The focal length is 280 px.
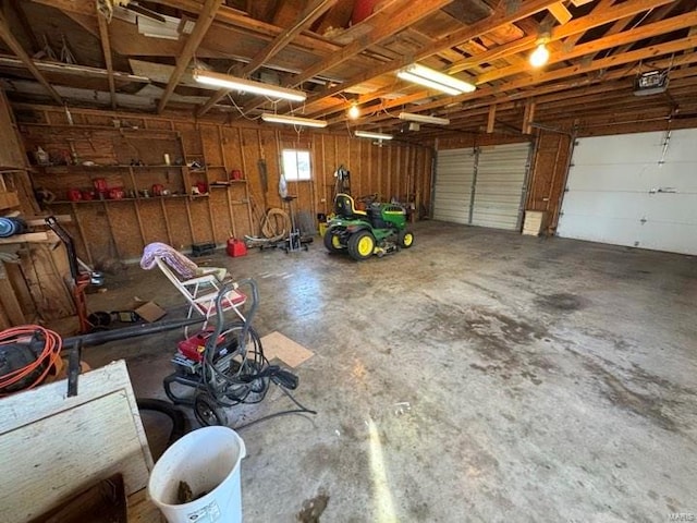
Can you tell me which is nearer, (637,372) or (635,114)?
(637,372)

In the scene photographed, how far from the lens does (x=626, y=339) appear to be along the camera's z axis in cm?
284

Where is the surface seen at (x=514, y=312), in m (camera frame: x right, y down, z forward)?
(2.05, 0.63, 3.42)

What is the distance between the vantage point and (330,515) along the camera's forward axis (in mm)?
1366

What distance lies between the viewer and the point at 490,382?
2.26 m

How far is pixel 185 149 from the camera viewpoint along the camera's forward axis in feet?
18.3

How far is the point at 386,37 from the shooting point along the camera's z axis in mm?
2254

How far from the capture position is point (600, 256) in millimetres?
5672

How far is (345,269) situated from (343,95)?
9.59 ft

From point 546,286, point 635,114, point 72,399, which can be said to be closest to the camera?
point 72,399

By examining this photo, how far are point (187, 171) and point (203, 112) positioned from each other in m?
1.16

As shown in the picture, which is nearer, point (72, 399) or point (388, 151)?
point (72, 399)

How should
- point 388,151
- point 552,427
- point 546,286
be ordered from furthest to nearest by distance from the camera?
point 388,151 → point 546,286 → point 552,427

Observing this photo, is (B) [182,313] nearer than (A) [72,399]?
No

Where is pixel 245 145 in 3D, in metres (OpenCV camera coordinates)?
(-2.34, -2.63, 6.28)

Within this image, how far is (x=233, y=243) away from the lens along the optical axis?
19.1 ft

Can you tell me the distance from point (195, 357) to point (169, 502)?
0.83 m

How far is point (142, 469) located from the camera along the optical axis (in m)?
1.38

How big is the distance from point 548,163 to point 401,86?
5.75 m

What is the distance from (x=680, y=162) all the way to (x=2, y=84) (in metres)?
11.4

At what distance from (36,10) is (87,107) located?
3071 mm

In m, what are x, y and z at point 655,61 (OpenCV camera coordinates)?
(3.59, -2.34, 3.23)

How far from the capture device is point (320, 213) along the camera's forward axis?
25.9 ft
